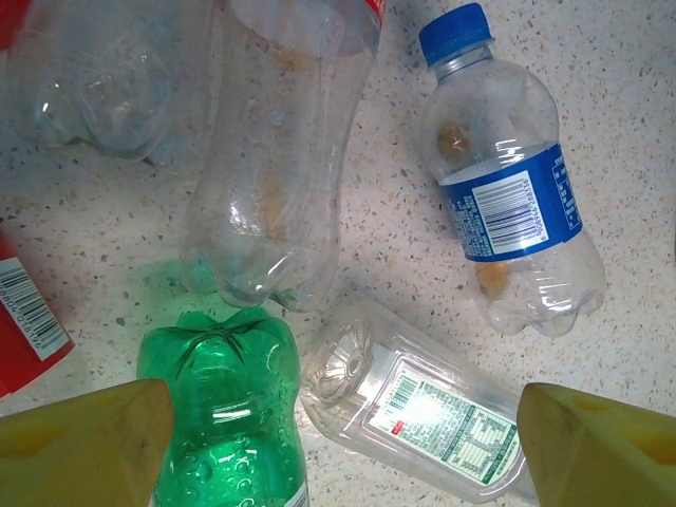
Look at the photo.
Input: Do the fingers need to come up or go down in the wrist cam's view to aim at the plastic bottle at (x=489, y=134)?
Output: up
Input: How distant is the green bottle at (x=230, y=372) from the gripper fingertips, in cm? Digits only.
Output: 6.5
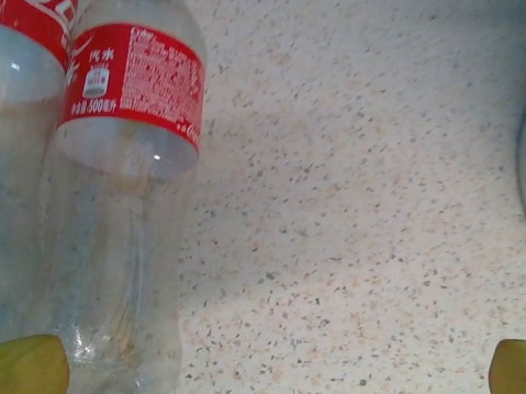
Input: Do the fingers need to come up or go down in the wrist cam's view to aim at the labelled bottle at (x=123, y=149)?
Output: up
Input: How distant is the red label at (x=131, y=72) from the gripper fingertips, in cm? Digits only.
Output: 13.0
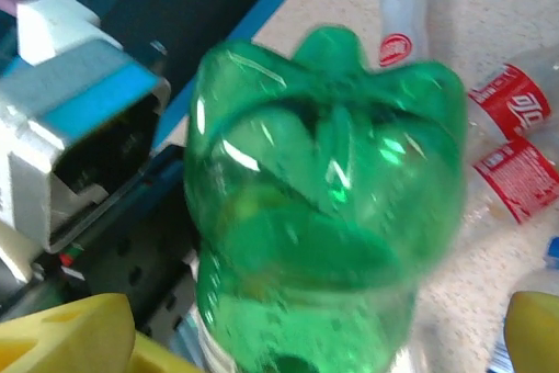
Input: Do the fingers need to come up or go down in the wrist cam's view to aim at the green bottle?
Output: up
